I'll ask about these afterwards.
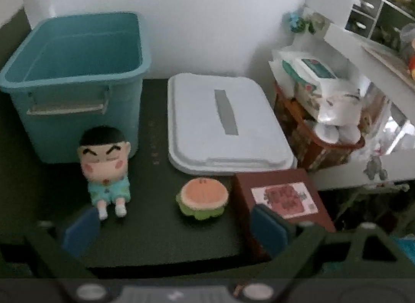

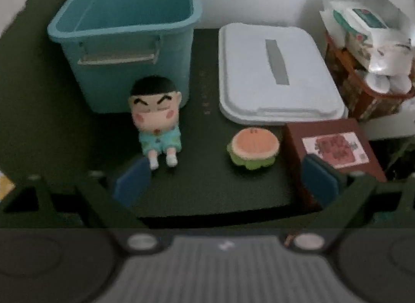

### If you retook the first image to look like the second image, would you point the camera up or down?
down

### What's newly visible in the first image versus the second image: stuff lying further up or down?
up

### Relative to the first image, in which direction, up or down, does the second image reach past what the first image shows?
down

